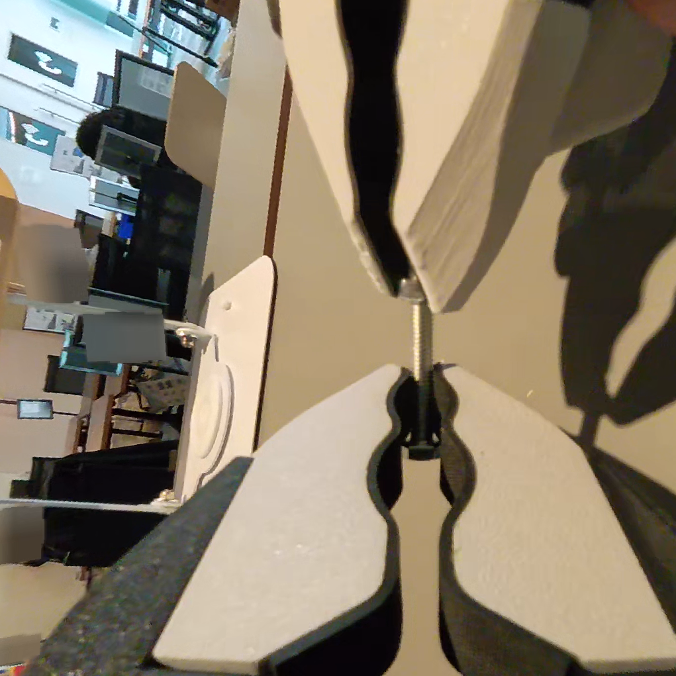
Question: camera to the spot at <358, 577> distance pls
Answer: It's about 70 mm away.

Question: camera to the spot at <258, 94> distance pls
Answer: It's about 509 mm away.

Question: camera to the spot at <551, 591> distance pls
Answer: It's about 64 mm away.

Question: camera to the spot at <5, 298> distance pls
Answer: It's about 411 mm away.

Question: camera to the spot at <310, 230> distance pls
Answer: It's about 346 mm away.

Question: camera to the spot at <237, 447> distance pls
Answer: It's about 369 mm away.

